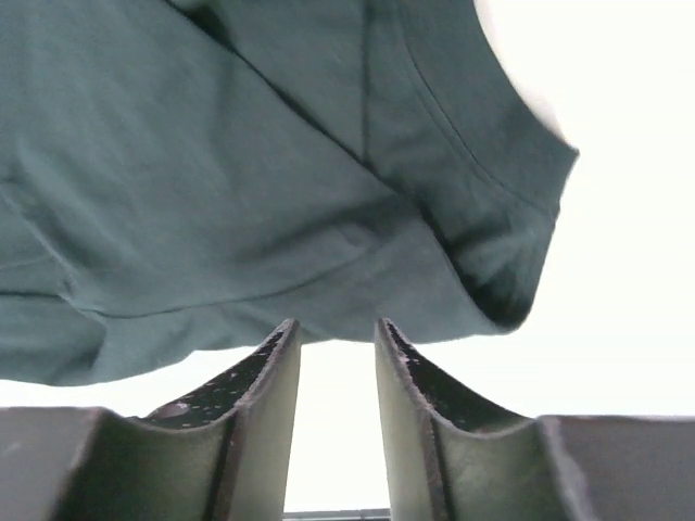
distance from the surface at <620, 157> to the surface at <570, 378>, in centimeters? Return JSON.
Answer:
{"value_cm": 12.4}
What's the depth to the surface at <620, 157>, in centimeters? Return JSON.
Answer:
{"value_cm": 16.9}
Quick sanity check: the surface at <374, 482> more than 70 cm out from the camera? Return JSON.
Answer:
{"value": false}
